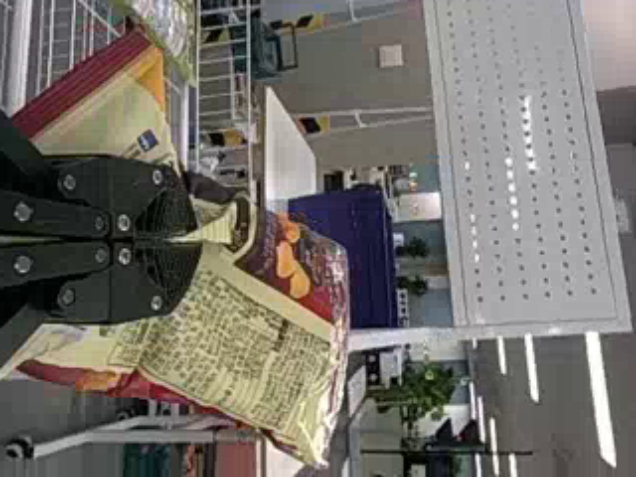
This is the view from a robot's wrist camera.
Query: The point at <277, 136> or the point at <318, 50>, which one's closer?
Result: The point at <277, 136>
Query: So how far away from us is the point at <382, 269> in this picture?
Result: Around 1.31 m
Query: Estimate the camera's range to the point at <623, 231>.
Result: Around 2.80 m
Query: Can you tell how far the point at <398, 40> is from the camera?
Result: Around 2.33 m
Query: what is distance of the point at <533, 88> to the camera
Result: Around 0.51 m
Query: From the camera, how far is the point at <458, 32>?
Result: Around 0.54 m
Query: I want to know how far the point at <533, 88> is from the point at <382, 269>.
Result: Around 0.85 m
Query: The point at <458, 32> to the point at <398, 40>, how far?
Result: Around 1.99 m
